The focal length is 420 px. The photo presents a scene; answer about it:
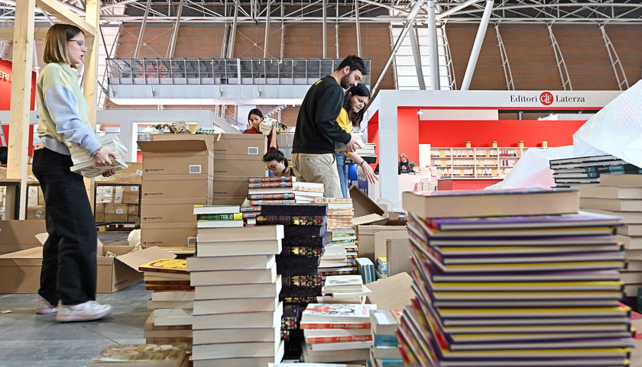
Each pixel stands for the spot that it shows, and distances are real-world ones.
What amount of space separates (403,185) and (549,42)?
1193cm

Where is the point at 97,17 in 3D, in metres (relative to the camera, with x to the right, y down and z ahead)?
(-2.32, -1.72, 4.36)

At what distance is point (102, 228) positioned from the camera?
707 cm

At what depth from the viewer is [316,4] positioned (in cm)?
1655

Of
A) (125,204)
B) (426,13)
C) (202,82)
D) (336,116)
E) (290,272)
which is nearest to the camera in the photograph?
(290,272)

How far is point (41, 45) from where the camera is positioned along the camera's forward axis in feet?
54.7

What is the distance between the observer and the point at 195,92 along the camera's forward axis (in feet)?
40.0

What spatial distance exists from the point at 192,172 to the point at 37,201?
15.6 feet

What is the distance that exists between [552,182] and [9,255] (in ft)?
11.0

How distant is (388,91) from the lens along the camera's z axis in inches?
361

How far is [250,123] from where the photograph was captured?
15.9 ft

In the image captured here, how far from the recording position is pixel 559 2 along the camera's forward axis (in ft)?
53.2

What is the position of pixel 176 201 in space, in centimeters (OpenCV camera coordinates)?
(-108, 13, 315)

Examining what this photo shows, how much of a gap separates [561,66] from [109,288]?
1815 centimetres

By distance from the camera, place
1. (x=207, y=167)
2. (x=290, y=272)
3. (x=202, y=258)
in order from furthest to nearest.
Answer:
(x=207, y=167)
(x=290, y=272)
(x=202, y=258)

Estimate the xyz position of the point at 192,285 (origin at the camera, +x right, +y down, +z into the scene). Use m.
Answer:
(-0.40, 0.32, 1.29)

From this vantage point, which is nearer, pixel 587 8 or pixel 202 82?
pixel 202 82

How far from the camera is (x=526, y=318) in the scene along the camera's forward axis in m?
0.65

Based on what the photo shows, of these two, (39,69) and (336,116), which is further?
(39,69)

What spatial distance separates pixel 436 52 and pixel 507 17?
7593mm

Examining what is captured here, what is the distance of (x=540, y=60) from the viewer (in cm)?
1636

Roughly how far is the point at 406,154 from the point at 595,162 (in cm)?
896
